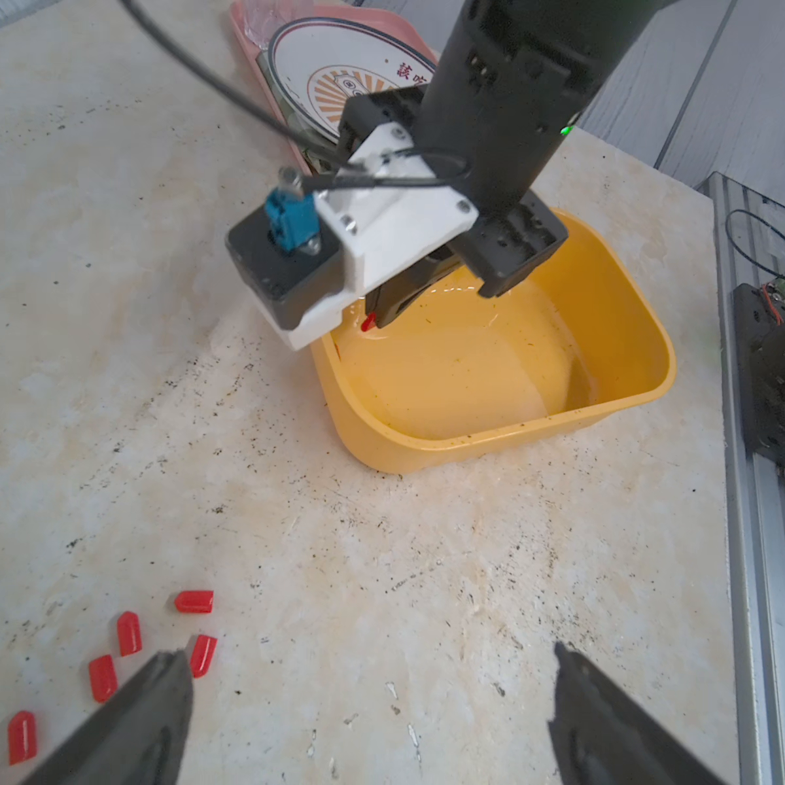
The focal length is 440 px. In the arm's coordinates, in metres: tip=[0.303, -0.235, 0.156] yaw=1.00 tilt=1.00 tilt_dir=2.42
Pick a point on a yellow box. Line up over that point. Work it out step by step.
Yellow box: pixel (477, 377)
Going straight down, the gripper lands at: (292, 672)
Error right in the picture ~ 0.125 m
Error up in the picture ~ 0.176 m
Picture right, in the arm's axes = (cos(yaw), sin(yaw)) = (cos(1.00), sin(1.00)) = (0.540, 0.841)
Picture up, in the arm's axes = (-sin(yaw), cos(yaw)) = (-0.841, 0.540)
Move = error right * picture right + error up * picture up = 0.125 * (0.540, 0.841) + 0.176 * (-0.841, 0.540) = (-0.081, 0.200) m
Goal = tip + move = (0.303, -0.235) + (-0.081, 0.200) = (0.222, -0.035) m
Length of the move = sqrt((-0.081)**2 + 0.200**2) = 0.216 m
Lined up before moving (within 0.02 m)? 0.216 >= 0.02, so no
